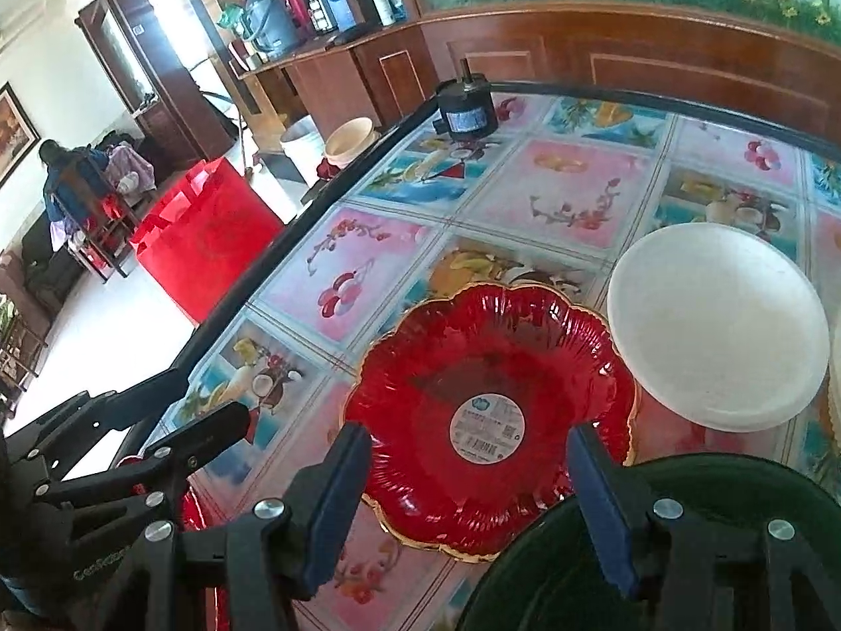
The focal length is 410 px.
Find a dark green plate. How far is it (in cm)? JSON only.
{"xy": [575, 614], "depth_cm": 15.0}
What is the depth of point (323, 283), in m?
0.339
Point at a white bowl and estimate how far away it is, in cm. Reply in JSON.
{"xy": [716, 323], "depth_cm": 22.3}
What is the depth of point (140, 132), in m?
2.901
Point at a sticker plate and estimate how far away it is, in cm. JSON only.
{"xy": [487, 410], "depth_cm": 23.3}
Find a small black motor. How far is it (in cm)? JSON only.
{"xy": [466, 106], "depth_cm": 38.3}
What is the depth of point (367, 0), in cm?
104.7
